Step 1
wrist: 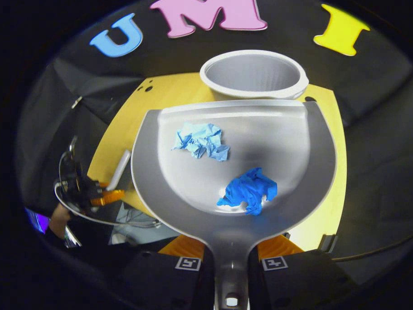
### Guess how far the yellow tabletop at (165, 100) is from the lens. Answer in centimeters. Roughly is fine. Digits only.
65

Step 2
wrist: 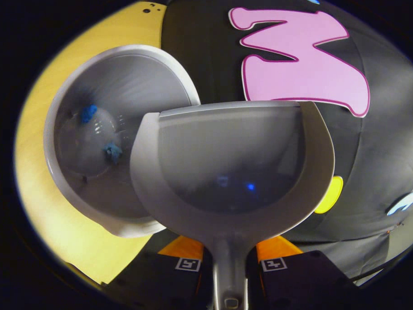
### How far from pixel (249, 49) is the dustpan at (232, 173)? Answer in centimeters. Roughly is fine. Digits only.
34

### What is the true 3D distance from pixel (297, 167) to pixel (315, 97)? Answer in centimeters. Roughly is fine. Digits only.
25

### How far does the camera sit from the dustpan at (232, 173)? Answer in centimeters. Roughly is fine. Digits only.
15

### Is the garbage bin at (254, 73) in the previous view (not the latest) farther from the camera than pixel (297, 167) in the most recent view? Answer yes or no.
Yes.

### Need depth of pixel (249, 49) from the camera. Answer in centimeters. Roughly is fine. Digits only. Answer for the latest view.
25

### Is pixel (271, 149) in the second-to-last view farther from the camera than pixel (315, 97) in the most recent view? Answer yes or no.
No.

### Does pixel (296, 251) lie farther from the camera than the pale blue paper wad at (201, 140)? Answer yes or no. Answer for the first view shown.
No.

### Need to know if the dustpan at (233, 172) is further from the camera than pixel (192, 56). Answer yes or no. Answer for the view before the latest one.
No.

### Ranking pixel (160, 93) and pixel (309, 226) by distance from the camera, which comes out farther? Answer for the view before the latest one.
pixel (160, 93)

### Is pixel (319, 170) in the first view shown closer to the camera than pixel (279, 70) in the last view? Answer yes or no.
Yes.

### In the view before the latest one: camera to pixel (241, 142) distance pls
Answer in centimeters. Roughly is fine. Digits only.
16

